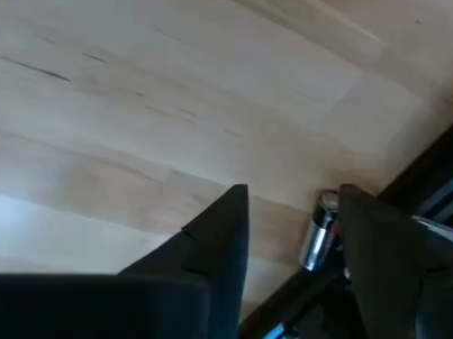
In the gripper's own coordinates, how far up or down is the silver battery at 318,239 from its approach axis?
down 57 mm
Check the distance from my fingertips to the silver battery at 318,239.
approximately 86 mm
